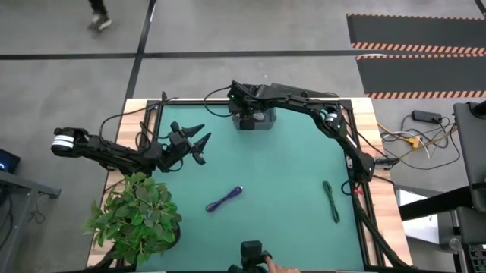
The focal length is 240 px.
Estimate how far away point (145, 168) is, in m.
0.825
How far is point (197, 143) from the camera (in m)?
0.838
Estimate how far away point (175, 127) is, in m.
0.864
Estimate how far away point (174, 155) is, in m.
0.828
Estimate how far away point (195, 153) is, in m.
0.815
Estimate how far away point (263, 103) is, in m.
0.821
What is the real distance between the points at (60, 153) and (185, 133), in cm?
37.1
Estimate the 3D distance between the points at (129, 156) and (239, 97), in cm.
42.6
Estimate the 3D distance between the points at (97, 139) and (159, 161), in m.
0.194
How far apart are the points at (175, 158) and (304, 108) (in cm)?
46.6
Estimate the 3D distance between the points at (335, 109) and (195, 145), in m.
0.481
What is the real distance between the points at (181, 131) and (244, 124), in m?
0.254
